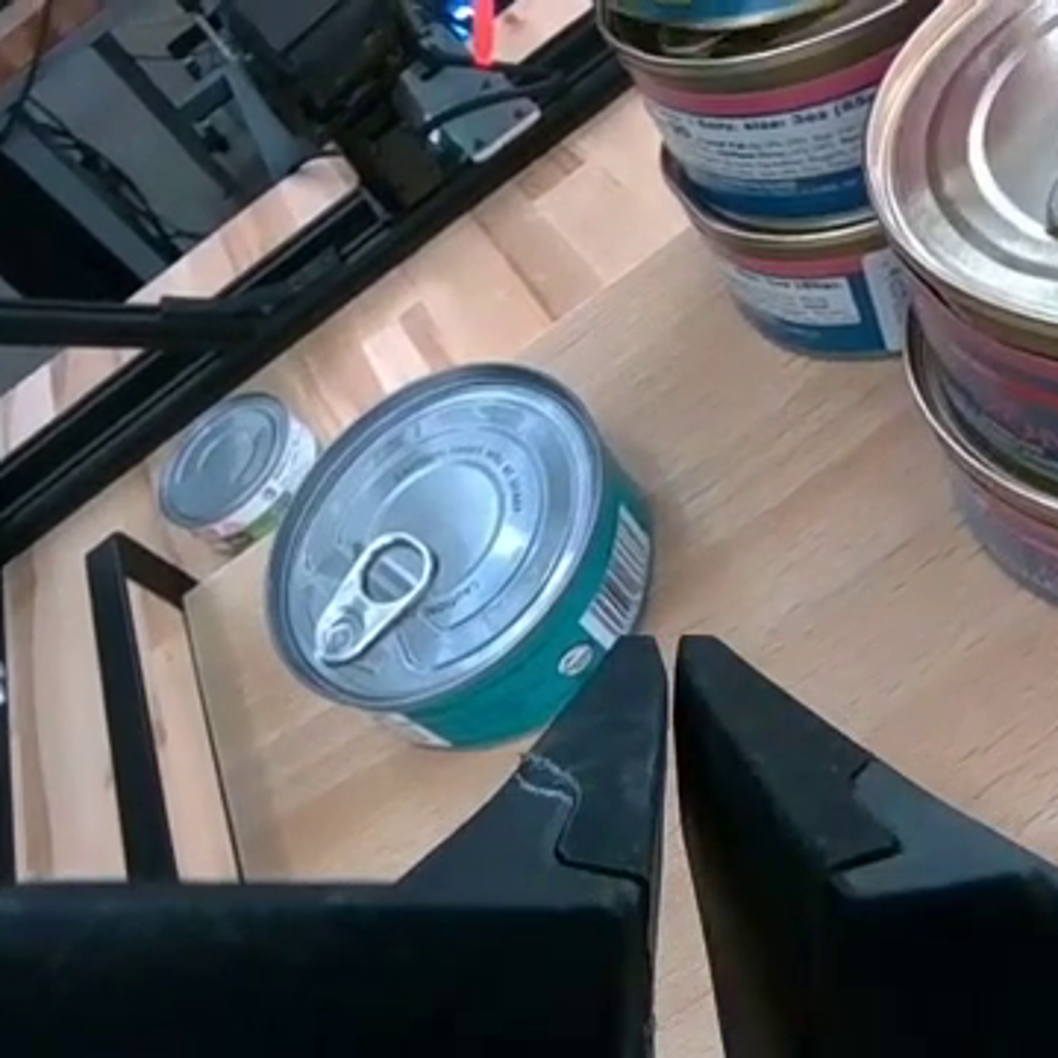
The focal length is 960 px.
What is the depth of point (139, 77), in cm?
246.6
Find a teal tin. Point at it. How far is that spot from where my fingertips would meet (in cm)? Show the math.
Where the fingertips would meet: pixel (682, 686), depth ≈ 10.9 cm
Teal tin: pixel (462, 553), depth ≈ 20.6 cm
Forward = object depth − fingertip depth = 20.6 − 10.9 = 9.7 cm
Right of the fingertips ≈ -3.8 cm
Down from the fingertips ≈ -1.2 cm
Total distance = √(forward² + right² + down²) = √(9.7² + (-3.8)² + (-1.2)²) = 10.5 cm
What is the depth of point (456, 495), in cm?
21.4
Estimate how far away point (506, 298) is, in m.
0.538
